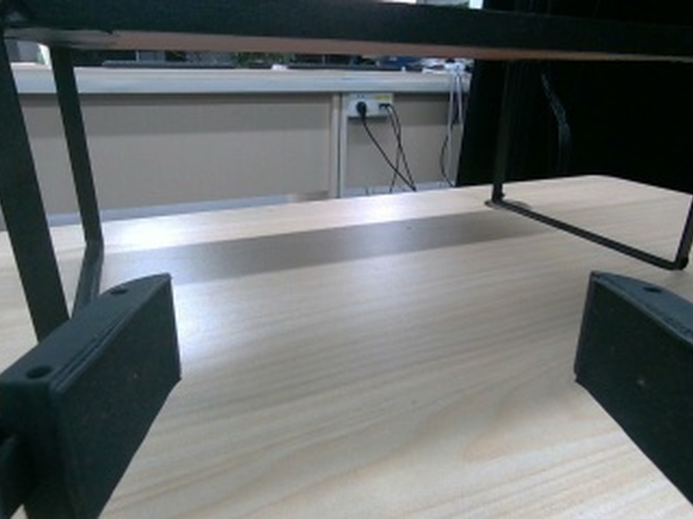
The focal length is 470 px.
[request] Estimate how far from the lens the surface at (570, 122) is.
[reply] 1.250 meters
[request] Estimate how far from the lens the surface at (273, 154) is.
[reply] 1.438 meters
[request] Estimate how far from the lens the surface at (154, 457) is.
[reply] 0.178 meters
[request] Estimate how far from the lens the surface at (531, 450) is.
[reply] 0.188 meters
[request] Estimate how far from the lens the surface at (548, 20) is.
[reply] 0.244 meters
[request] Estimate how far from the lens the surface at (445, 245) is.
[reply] 0.408 meters
